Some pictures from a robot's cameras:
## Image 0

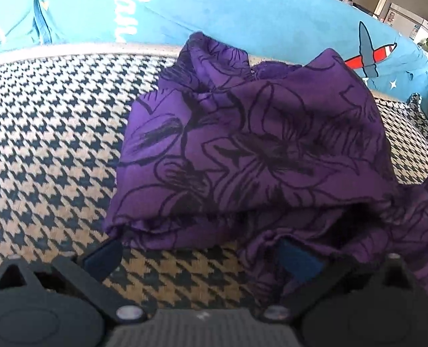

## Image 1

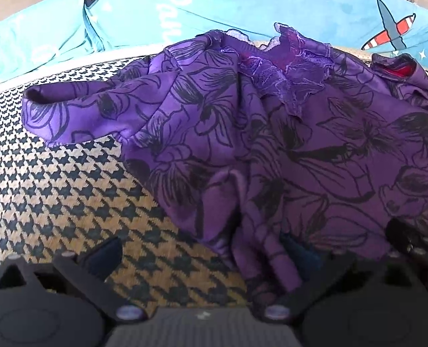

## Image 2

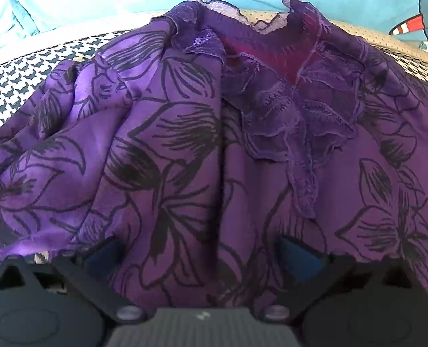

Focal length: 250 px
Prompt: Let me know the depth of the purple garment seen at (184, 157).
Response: 141 millimetres

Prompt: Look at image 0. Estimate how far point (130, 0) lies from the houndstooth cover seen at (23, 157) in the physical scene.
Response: 294 millimetres

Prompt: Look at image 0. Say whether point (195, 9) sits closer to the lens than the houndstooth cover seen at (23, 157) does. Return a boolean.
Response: false

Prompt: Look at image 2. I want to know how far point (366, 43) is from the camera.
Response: 183 millimetres

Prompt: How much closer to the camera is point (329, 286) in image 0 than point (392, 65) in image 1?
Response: 189 millimetres

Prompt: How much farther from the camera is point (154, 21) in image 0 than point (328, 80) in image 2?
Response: 151 millimetres

